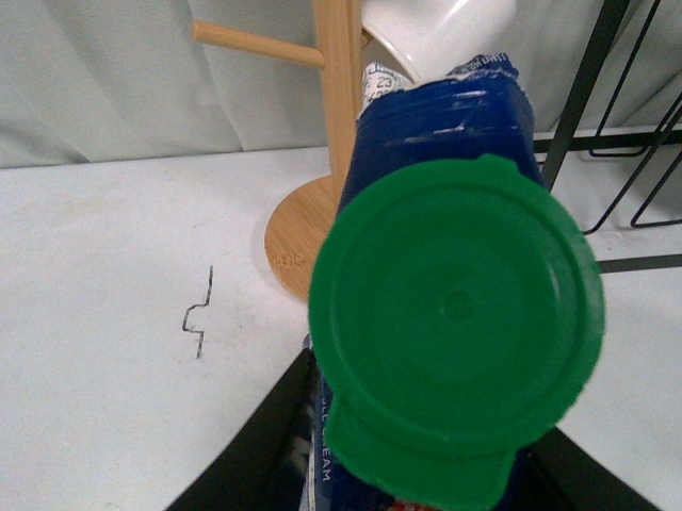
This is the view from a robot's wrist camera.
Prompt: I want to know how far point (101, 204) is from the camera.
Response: 36.0 cm.

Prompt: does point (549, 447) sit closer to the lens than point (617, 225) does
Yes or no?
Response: Yes.

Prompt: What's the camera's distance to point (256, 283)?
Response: 29.8 cm.

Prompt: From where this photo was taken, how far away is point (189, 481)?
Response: 22.0 cm.

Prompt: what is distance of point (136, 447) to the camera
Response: 23.2 cm.

